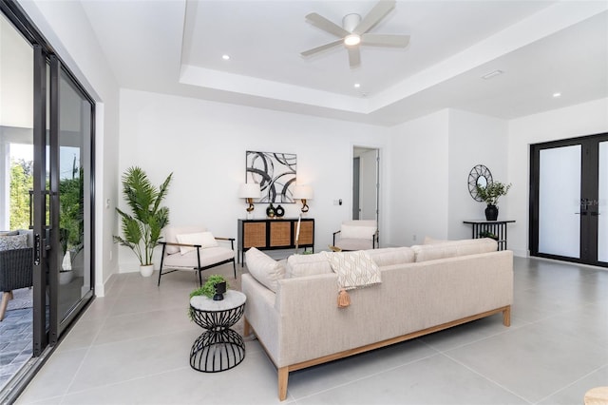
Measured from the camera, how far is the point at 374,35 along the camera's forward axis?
3129mm

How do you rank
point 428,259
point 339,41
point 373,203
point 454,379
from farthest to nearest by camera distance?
point 373,203 > point 339,41 > point 428,259 > point 454,379

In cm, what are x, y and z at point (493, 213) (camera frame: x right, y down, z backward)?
(376, 22, -582)

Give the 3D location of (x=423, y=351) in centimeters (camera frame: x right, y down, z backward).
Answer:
(95, 119, -234)

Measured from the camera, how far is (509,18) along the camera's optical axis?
3275 millimetres

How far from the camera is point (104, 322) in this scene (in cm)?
280

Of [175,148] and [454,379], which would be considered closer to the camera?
[454,379]

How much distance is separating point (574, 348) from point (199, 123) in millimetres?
5572

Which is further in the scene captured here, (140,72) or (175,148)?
(175,148)

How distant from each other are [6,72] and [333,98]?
15.0ft

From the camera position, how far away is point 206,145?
17.2 feet

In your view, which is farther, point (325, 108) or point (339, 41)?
point (325, 108)

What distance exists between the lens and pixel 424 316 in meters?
2.30

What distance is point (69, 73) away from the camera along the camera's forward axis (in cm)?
274

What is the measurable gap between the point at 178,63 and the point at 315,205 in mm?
3543

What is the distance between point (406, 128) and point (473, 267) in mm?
4688

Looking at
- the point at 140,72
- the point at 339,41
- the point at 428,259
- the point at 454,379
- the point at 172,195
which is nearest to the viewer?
the point at 454,379

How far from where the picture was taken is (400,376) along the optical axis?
1992 millimetres

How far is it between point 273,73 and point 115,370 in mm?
4309

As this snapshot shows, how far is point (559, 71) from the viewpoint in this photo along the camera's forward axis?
4.03m

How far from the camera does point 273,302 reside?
190cm

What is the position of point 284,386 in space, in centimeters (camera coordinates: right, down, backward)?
(-12, 111, -176)

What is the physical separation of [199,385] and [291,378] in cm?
60
